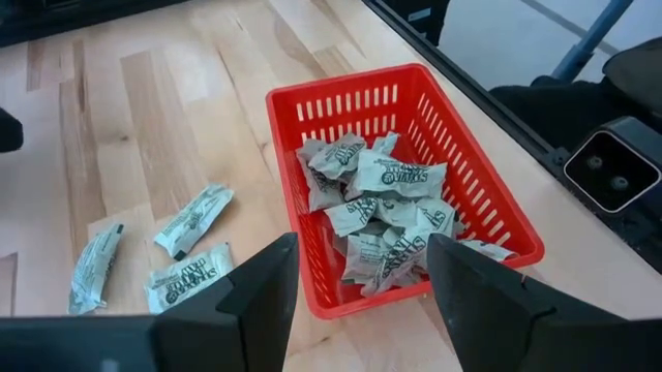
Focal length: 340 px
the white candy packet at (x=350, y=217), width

Approx. 0.7 inches

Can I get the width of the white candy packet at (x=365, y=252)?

Approx. 0.7 inches

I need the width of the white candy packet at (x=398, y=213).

Approx. 0.9 inches

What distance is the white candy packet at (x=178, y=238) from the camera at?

Approx. 8.5 inches

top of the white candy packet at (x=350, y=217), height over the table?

Approx. 1.3 inches

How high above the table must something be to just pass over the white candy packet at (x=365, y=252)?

Approx. 1.3 inches

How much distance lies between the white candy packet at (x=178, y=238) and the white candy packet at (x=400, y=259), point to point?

Approx. 5.6 inches

